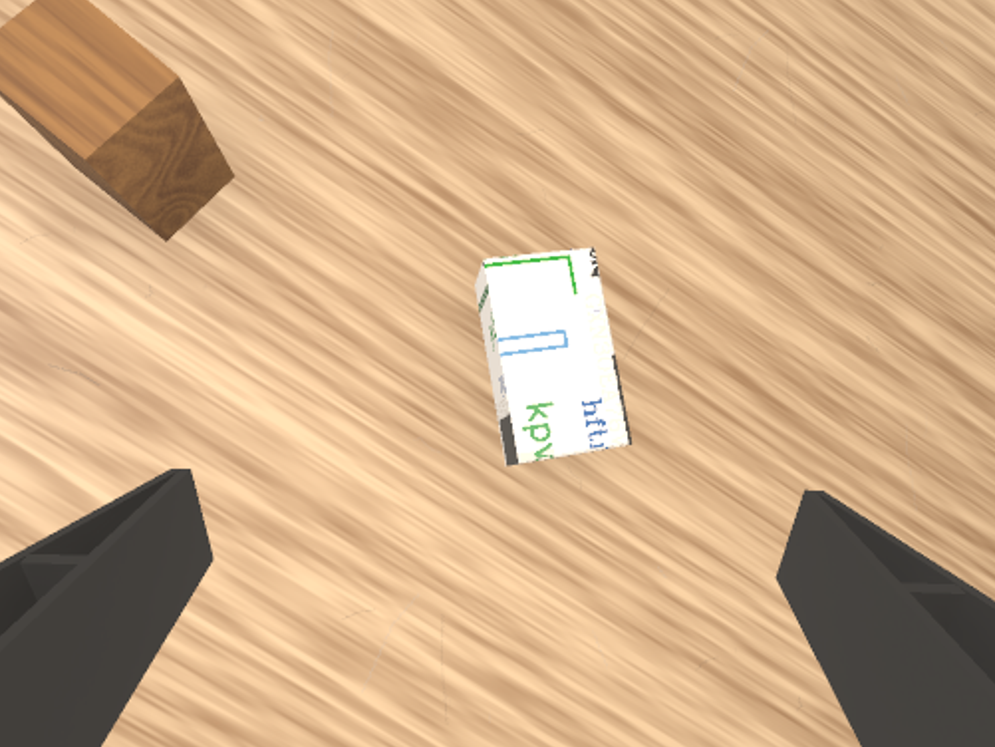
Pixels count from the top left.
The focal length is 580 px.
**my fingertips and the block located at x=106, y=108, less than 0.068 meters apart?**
nope

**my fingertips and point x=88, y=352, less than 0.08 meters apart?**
nope

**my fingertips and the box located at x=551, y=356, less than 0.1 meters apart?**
yep

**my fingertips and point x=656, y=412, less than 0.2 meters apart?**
yep

